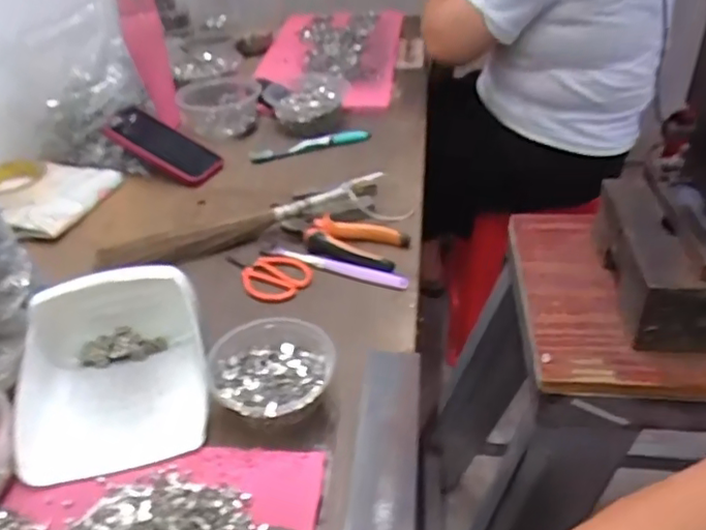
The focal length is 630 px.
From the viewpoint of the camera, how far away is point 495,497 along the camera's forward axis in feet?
2.256

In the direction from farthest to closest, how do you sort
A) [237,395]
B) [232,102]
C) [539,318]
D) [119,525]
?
[232,102]
[539,318]
[237,395]
[119,525]

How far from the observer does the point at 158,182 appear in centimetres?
88.8

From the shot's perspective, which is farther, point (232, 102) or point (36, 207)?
point (232, 102)

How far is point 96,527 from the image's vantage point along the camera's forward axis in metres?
0.446

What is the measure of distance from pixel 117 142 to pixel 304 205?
1.071ft

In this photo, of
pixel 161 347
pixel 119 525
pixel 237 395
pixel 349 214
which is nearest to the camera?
pixel 119 525

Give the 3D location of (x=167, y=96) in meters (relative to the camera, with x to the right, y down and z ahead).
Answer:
(-0.300, -0.273, 1.014)

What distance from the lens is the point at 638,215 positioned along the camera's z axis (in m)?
0.718

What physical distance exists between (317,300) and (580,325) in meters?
0.276

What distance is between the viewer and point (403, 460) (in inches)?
19.29

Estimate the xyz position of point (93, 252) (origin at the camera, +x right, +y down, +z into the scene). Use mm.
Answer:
(-315, -16, 755)

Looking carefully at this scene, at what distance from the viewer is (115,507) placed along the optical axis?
1.498ft

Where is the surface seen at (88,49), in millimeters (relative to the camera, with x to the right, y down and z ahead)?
(-380, -309, 893)

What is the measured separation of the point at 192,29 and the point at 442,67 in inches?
22.12

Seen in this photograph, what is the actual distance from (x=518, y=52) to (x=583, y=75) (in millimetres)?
126

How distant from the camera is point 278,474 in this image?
18.80 inches

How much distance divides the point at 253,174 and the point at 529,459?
0.569 metres

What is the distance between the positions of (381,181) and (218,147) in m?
0.291

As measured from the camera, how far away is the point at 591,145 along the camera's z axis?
1.275m

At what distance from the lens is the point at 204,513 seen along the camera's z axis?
0.444 meters

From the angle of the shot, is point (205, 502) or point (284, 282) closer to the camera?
point (205, 502)

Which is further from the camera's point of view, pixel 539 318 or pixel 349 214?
pixel 349 214
